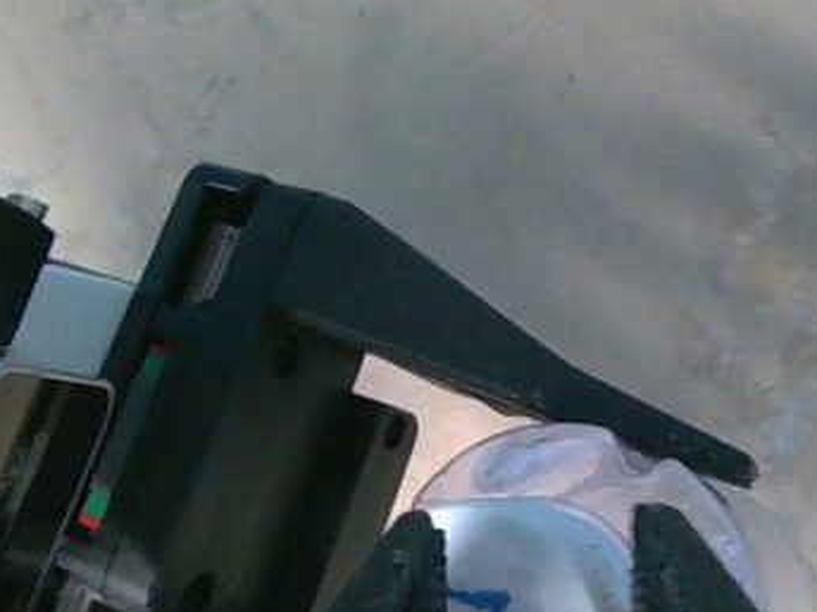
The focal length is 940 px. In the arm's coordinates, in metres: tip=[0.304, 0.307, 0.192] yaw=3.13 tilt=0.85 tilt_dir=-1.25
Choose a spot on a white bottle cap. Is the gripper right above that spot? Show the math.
White bottle cap: at (539, 572)
Going straight down, the gripper lands at: (567, 556)
Gap right in the image ≈ -0.003 m
Gap up in the image ≈ -0.002 m
Image right, in the arm's axes = (cos(yaw), sin(yaw)) = (cos(3.13), sin(3.13)) = (-1.000, 0.012)
Image up, in the arm's axes = (-sin(yaw), cos(yaw)) = (-0.012, -1.000)
Move = gap right * image right + gap up * image up = -0.003 * (-1.000, 0.012) + (-0.002) * (-0.012, -1.000) = (0.003, 0.002) m
Goal = tip + move = (0.304, 0.307) + (0.003, 0.002) = (0.307, 0.309) m
Distance to move = sqrt(0.003^2 + 0.002^2) = 0.004 m
Lined up (within 0.02 m)? 0.004 < 0.02, so yes
